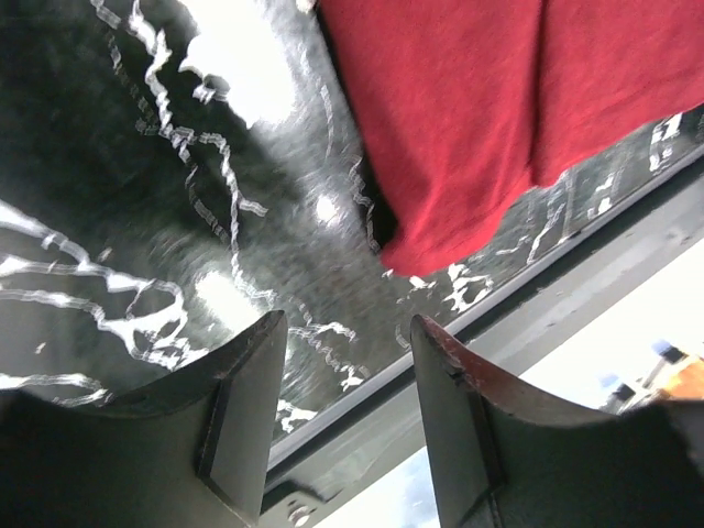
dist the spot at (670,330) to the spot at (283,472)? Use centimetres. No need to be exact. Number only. 63
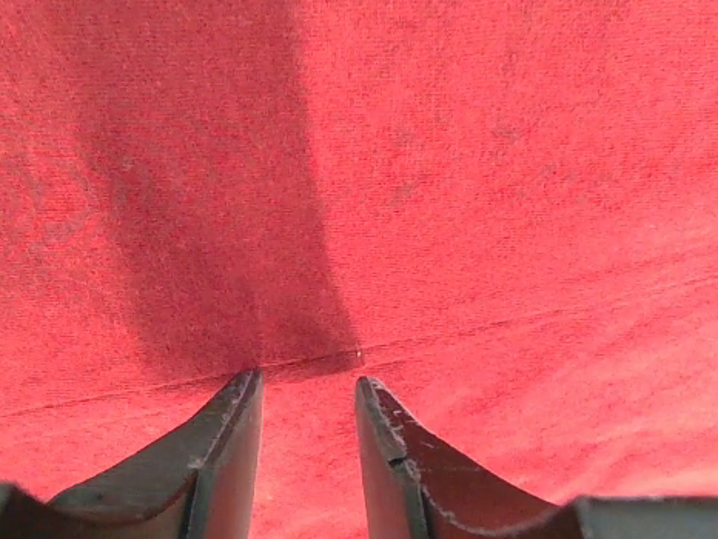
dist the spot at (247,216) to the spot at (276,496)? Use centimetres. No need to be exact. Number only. 10
